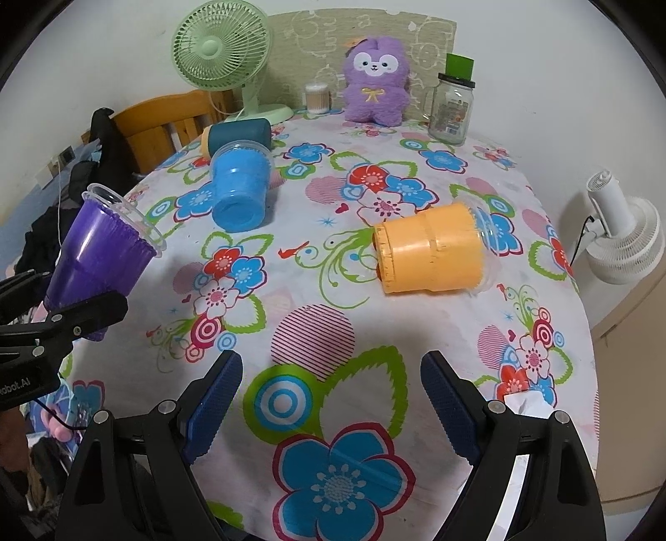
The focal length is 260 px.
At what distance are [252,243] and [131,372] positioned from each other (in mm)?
167

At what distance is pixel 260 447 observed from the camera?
0.13 metres

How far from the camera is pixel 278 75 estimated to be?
47.9cm

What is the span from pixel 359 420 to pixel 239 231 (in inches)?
8.21

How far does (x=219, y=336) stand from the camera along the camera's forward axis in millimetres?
180

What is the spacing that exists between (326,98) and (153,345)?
1.971ft

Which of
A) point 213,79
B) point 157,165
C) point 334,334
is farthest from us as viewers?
point 157,165

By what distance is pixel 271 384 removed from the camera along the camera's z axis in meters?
0.16

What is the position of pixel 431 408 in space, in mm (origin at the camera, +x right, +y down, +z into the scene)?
(65, 81, 145)

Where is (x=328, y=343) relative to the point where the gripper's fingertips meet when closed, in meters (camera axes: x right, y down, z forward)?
(-0.003, 0.005, 0.047)

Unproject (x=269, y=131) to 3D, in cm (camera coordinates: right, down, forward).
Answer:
(-9.9, -24.3, 34.6)

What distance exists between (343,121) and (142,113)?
73.0 cm

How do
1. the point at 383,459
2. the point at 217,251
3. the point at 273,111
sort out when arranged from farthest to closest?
the point at 273,111
the point at 217,251
the point at 383,459

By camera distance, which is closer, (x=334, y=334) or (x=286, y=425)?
(x=286, y=425)

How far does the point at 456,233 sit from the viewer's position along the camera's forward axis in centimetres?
15.2

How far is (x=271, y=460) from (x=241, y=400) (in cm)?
4.5

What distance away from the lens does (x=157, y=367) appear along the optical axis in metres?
0.16

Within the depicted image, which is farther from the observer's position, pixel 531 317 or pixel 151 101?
pixel 151 101

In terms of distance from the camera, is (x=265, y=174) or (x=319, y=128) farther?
(x=319, y=128)

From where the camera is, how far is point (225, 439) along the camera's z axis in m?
0.13

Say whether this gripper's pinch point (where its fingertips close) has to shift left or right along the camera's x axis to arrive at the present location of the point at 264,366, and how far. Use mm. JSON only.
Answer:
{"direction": "left", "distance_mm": 47}

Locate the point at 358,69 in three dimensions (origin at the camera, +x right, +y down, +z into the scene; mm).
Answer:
(55, -436, 380)

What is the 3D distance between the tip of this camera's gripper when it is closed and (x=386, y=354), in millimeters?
56

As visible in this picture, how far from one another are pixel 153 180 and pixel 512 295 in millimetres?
559

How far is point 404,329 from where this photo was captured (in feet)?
0.59

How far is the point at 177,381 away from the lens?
156 mm

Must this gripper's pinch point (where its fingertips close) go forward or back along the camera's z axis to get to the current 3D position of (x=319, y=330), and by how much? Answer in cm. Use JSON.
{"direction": "forward", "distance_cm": 5.3}
